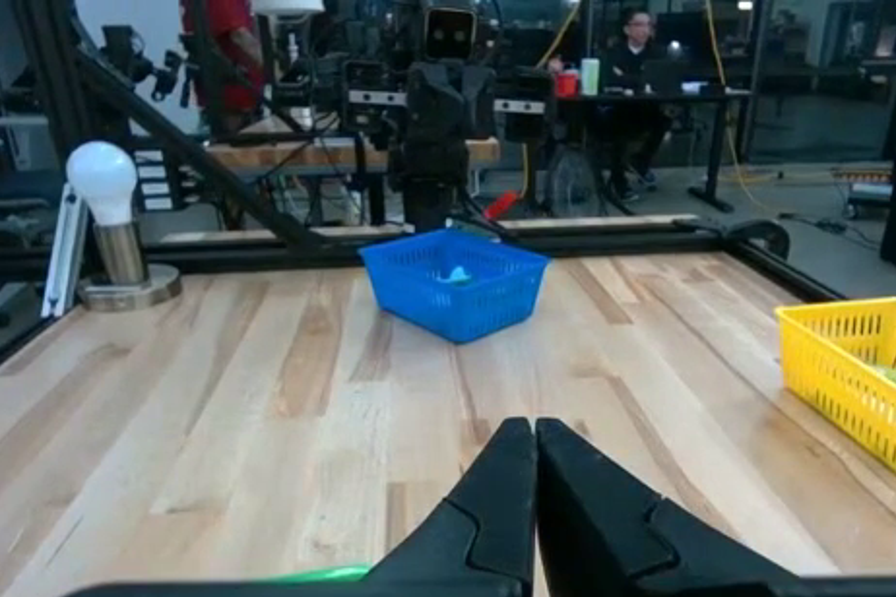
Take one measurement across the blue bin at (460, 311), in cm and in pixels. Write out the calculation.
Actual span ≈ 16.3 cm
Edges: (363, 259), (533, 309)
Span in pixels = √((533 − 363)² + (309 − 259)²) = 177 px
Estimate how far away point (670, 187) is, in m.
4.906
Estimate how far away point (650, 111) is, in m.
4.018
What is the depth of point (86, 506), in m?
0.349
